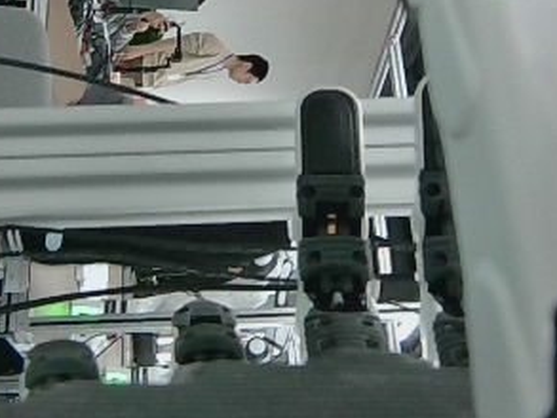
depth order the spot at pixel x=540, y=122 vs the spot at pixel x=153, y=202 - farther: The spot at pixel x=153, y=202.
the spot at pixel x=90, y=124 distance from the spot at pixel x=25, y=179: 44 mm.
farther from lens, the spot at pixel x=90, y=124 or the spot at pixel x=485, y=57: The spot at pixel x=90, y=124.
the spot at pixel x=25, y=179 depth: 453 mm.
